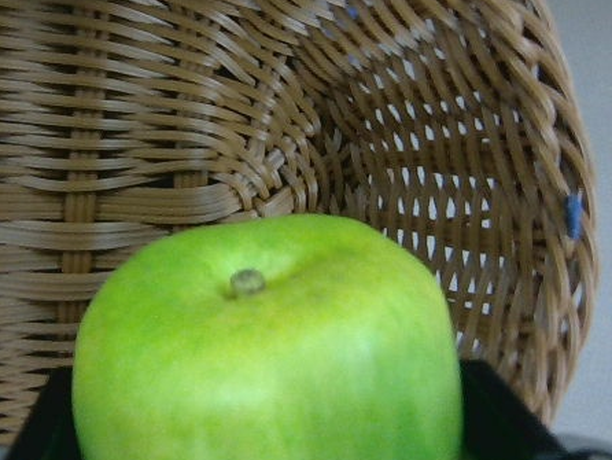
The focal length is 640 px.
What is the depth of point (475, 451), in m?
0.134
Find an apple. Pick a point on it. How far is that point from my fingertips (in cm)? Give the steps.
Where the fingertips would meet: pixel (267, 382), depth ≈ 16.0 cm
Apple: pixel (273, 349), depth ≈ 11.6 cm
Forward = object depth - fingertip depth = 11.6 - 16.0 = -4.4 cm
Right of the fingertips ≈ -0.2 cm
Down from the fingertips ≈ -2.2 cm
Distance = √(forward² + right² + down²) = √((-4.4)² + (-0.2)² + (-2.2)²) = 4.9 cm
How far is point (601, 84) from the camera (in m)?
0.244
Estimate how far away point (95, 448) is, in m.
0.121
